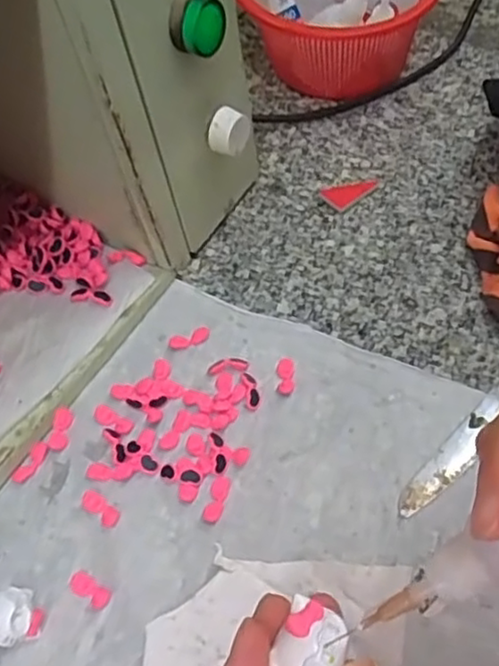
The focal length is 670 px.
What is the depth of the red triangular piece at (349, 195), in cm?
46.8
